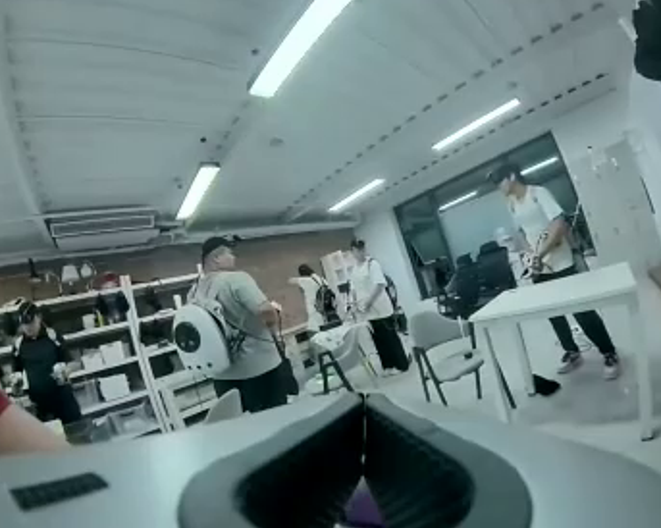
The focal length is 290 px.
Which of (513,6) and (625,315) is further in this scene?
(625,315)

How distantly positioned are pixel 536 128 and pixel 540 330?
10.241 feet

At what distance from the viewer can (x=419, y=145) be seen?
3960mm

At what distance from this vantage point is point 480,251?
4.268 metres

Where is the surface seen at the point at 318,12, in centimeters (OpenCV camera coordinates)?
(-10.1, -135.1, 127.4)

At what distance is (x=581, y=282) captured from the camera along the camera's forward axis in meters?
1.205

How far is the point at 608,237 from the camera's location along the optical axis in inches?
115.76

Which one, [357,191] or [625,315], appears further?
[357,191]

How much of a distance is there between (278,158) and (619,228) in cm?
471.6

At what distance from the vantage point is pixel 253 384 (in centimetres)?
175.4

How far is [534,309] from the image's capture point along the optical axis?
1.152m

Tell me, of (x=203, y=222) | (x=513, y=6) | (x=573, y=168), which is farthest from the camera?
(x=203, y=222)

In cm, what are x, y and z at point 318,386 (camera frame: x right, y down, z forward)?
(-10.3, 95.5, 219.2)

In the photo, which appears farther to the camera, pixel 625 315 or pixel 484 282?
pixel 484 282

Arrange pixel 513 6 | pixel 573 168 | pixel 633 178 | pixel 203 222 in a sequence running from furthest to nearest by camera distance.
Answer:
pixel 203 222 > pixel 573 168 > pixel 633 178 > pixel 513 6

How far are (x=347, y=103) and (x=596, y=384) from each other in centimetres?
326.5

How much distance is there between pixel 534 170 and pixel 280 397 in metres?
4.811

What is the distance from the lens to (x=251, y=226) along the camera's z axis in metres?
5.017

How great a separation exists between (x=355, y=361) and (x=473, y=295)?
2.915 m

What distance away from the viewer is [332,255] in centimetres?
566.0

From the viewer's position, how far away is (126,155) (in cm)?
253.4

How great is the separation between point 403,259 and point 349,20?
150.22 inches

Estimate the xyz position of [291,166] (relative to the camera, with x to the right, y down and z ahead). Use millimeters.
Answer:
(-548, -1336, 3903)
